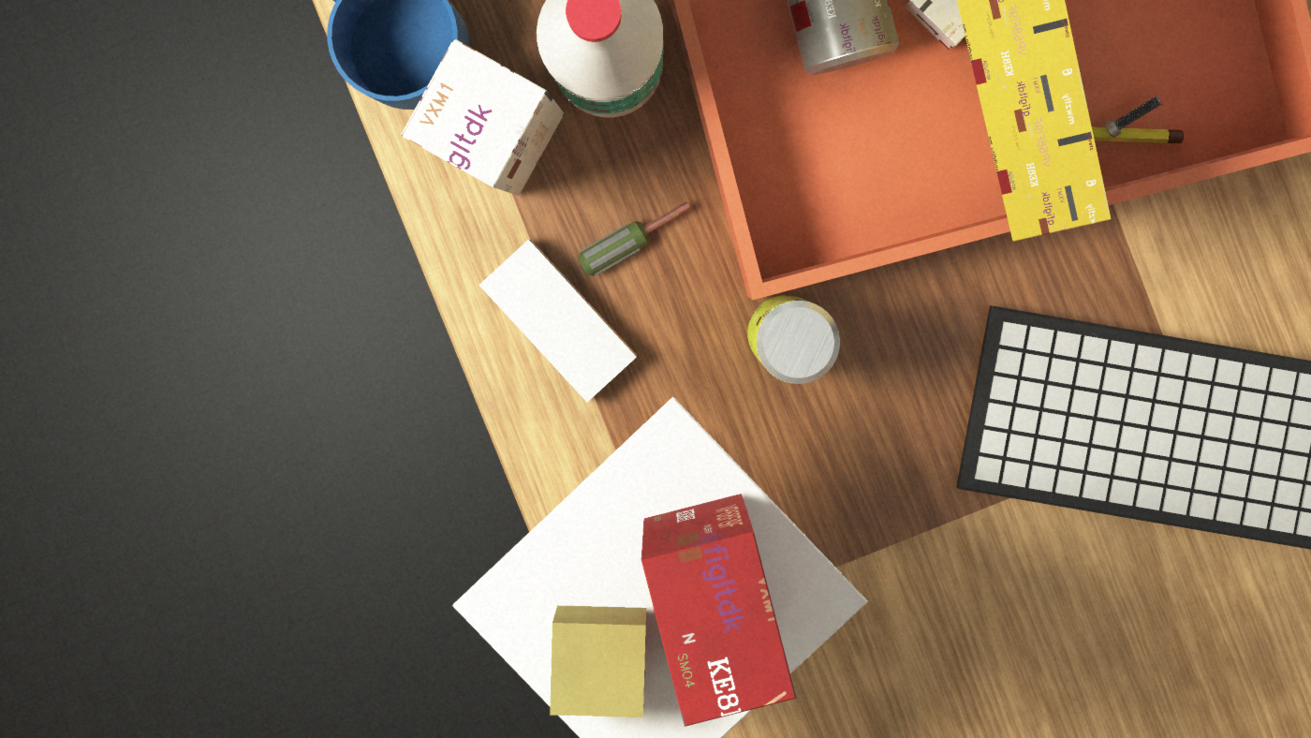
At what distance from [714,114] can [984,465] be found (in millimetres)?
311

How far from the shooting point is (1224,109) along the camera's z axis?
134.2 centimetres

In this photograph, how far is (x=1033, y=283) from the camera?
4.439 feet

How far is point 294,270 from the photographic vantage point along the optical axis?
7.538 feet

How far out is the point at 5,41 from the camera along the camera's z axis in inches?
89.80

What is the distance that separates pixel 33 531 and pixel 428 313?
0.544m

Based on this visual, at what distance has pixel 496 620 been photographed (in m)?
1.187

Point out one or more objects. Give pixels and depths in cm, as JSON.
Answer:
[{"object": "bolt", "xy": [1131, 116], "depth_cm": 131.9}, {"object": "box", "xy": [714, 611], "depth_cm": 102.6}]

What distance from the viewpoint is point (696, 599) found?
102.6 cm

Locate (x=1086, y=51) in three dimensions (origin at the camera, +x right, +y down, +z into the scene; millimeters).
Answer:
(299, -220, 1339)

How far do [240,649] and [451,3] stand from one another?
1.205 metres

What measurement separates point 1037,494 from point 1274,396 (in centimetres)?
17.8

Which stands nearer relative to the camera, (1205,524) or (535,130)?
(535,130)

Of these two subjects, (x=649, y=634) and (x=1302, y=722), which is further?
(x=1302, y=722)

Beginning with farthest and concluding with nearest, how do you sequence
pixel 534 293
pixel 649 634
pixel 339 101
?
pixel 339 101, pixel 534 293, pixel 649 634

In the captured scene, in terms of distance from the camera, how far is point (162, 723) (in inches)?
91.88

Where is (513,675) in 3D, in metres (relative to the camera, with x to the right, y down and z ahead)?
(-0.171, 0.370, 2.329)

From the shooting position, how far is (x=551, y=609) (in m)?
1.186
